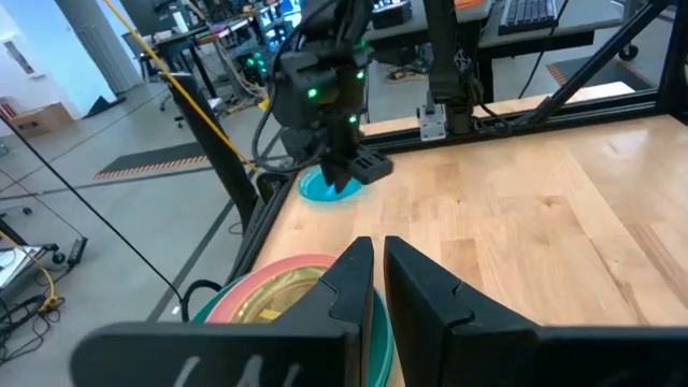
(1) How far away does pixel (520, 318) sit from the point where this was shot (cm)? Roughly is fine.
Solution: 6 centimeters
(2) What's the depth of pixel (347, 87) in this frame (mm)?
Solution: 430 millimeters
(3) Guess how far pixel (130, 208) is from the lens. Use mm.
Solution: 3117 millimeters
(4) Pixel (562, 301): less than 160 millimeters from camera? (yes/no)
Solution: no
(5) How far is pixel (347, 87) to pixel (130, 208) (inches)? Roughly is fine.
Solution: 131 inches
